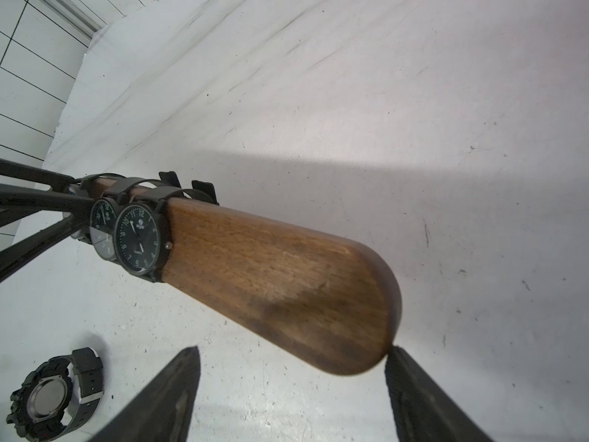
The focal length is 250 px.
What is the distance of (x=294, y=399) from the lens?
18.4cm

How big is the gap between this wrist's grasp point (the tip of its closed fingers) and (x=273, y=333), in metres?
0.012

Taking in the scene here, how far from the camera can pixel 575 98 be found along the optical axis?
154 millimetres

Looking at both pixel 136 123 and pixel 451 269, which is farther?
pixel 136 123

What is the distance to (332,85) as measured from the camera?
24.2 centimetres

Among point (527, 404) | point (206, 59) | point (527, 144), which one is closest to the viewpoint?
point (527, 404)

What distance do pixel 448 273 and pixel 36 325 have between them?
23.03 inches

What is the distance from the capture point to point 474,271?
0.155 meters

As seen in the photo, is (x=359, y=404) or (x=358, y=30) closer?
(x=359, y=404)

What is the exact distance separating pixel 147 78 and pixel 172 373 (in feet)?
1.676

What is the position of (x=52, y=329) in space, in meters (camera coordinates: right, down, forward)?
(-0.368, 0.154, 0.371)

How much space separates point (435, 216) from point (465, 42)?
13.3 centimetres

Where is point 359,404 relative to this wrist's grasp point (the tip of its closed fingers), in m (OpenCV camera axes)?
(0.043, 0.062, 0.069)

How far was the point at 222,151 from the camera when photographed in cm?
29.2

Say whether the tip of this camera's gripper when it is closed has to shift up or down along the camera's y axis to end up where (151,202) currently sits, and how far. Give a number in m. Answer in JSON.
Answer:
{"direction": "up", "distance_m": 0.060}

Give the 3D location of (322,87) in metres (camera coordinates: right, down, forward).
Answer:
(0.028, -0.124, 0.247)

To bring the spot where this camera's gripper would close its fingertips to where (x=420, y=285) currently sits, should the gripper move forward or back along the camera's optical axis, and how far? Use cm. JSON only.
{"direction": "forward", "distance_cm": 7.0}

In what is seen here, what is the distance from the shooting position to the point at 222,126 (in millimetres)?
304

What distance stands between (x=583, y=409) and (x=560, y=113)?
0.499 feet

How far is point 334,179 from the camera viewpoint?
0.215m

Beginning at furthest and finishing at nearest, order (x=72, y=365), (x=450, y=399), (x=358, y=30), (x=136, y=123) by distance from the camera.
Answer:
(x=136, y=123) > (x=72, y=365) > (x=358, y=30) > (x=450, y=399)

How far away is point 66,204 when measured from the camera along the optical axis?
173mm

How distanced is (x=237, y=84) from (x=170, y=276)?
0.259 metres

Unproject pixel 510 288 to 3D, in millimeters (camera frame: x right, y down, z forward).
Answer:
(124, 36, 145)

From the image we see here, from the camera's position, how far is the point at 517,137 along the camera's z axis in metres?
0.162

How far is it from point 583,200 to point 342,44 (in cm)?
22.1

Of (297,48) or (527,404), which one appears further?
(297,48)
